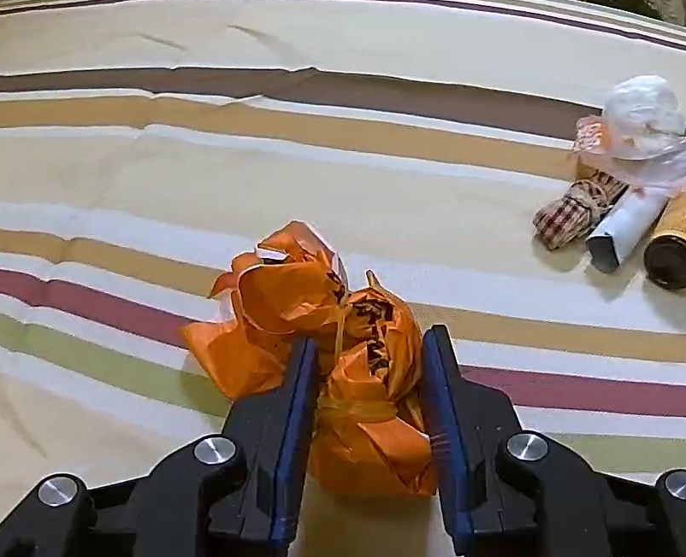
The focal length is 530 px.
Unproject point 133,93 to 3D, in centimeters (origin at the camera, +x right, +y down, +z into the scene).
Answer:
(-11.5, -9.7, 25.6)

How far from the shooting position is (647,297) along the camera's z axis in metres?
0.17

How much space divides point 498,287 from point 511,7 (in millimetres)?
258

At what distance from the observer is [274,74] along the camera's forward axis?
262 mm

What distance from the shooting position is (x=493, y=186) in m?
0.21

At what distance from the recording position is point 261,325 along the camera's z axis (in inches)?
4.71

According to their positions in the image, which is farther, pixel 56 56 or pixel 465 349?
pixel 56 56

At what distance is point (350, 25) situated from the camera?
30.1cm

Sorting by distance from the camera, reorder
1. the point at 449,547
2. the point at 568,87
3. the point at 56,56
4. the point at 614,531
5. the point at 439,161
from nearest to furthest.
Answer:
the point at 614,531
the point at 449,547
the point at 439,161
the point at 568,87
the point at 56,56

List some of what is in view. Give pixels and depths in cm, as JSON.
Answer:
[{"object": "orange bag", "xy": [354, 382], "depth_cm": 11.0}]

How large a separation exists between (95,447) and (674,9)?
1.72 metres

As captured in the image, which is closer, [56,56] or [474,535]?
[474,535]

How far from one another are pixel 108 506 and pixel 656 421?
150mm

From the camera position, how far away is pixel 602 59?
281mm

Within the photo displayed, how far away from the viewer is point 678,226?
0.16 meters

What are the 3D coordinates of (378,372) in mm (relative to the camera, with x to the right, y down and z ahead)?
(8, 21, 113)

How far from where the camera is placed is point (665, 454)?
5.17 inches

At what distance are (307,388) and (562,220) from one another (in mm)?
121
